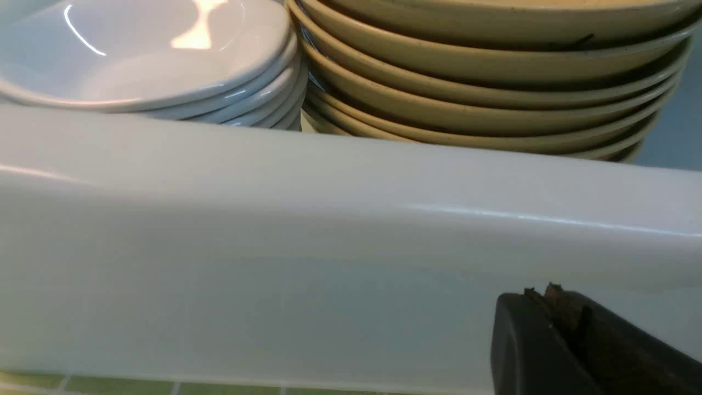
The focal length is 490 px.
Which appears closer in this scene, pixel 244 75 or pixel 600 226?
pixel 600 226

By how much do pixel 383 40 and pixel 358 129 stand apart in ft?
0.15

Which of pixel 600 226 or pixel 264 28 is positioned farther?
pixel 264 28

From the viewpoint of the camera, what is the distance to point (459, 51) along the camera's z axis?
20.4cm

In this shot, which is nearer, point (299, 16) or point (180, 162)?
point (180, 162)

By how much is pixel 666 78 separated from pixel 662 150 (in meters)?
0.06

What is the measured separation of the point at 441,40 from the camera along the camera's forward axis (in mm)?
208

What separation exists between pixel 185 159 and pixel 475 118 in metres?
0.15

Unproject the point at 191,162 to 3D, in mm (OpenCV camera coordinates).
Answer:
(-38, -10, 118)

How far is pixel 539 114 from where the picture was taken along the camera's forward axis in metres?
0.22

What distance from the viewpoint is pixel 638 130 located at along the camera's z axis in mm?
248

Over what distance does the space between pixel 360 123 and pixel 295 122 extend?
0.105ft

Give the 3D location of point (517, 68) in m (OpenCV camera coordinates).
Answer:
(0.068, -0.056, 0.206)

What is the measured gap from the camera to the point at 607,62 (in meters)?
0.21

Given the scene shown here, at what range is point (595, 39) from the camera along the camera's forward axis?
19.9cm

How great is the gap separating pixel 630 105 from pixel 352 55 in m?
0.13

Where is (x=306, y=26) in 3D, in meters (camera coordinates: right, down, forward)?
(-0.022, -0.084, 0.236)

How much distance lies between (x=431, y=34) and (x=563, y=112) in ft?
0.23

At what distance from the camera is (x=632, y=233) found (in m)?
0.12

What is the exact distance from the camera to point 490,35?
0.655ft

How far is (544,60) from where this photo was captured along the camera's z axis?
0.655 ft
